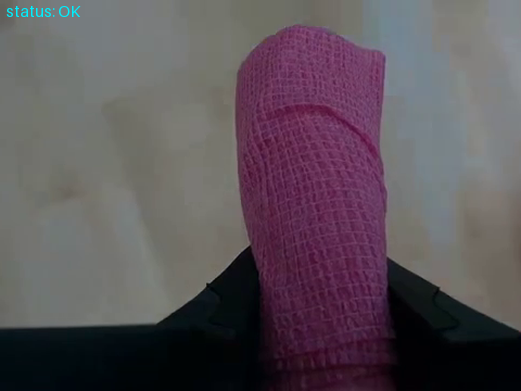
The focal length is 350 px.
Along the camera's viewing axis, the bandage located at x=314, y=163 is 8.5 centimetres out.
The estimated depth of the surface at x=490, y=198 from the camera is 29.5 centimetres.
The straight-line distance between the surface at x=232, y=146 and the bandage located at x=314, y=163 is 22.3 centimetres.
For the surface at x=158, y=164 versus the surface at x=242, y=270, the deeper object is the surface at x=158, y=164.
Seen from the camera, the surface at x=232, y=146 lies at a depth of 30.2 centimetres.
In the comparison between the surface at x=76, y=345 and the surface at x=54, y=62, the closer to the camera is the surface at x=76, y=345.
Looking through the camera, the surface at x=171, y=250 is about 30.0 centimetres away.
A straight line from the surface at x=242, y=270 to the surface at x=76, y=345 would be 5.0 centimetres long.
